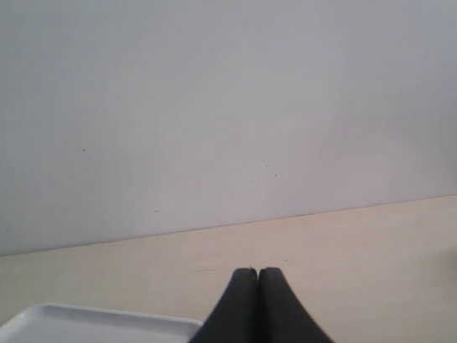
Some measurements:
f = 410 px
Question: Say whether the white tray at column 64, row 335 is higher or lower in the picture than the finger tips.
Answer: lower

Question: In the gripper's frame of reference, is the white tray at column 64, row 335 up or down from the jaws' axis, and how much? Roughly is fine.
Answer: down: 252 millimetres

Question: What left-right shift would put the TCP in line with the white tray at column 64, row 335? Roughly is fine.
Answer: left: 215 millimetres

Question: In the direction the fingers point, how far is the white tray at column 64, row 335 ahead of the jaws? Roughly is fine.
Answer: ~286 millimetres

